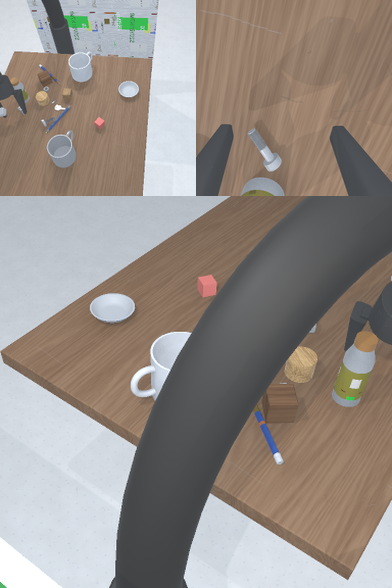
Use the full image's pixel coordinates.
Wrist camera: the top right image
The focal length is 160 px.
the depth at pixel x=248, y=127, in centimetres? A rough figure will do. 14 centimetres
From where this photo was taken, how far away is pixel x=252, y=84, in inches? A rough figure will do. 5 inches
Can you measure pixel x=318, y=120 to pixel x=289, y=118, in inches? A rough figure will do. 1 inch
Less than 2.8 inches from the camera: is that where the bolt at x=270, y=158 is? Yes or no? No
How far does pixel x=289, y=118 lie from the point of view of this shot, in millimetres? 137 millimetres
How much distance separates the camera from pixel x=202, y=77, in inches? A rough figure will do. 5 inches
